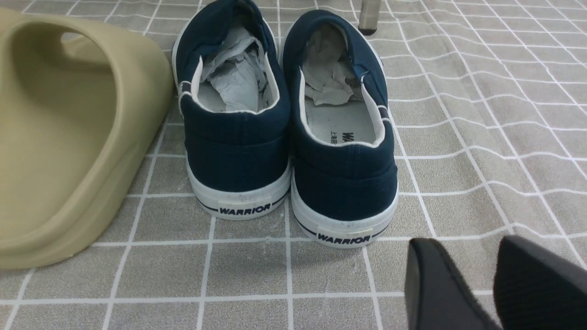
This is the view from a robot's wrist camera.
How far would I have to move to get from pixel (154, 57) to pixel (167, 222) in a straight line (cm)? 13.4 centimetres
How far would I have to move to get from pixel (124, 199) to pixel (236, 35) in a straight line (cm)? 14.4 centimetres
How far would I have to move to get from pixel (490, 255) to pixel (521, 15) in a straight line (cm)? 41.9 centimetres
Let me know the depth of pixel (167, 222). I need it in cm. 28.0 centimetres
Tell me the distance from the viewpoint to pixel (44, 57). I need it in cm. 33.6 centimetres
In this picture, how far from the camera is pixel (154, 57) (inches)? 12.8 inches
